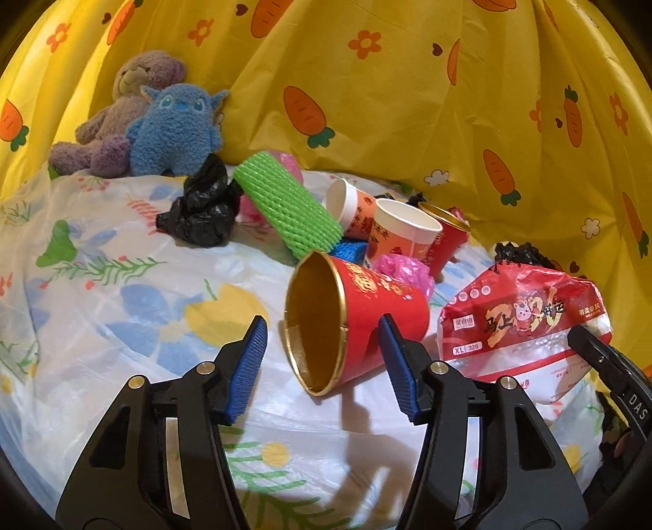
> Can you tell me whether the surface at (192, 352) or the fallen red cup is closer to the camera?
The fallen red cup
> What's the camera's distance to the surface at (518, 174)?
48.1 centimetres
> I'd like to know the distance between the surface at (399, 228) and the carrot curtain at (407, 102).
38.6 centimetres
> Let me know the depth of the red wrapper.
11.5 centimetres
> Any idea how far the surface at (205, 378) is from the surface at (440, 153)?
60.1 centimetres
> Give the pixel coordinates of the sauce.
Not in this picture
